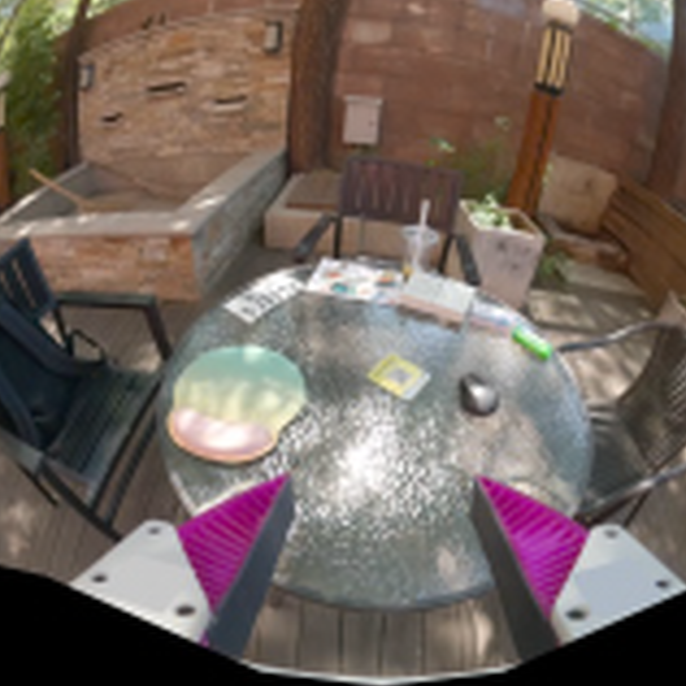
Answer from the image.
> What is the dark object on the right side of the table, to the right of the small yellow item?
A computer mouse
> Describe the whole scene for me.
A round glass table stands on a wooden deck outdoors, with chairs around it and several small items on top. Behind it are stone and block walls, a raised stone basin, a planter and a tree trunk. Two gripper fingers with magenta pads reach in from the bottom of the picture.
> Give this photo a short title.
Glass table on a shady patio
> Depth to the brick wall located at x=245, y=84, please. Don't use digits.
Two hundred seventy-three centimetres
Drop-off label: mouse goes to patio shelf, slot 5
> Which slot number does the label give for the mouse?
The label gives slot 5.
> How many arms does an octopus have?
An octopus has eight arms.
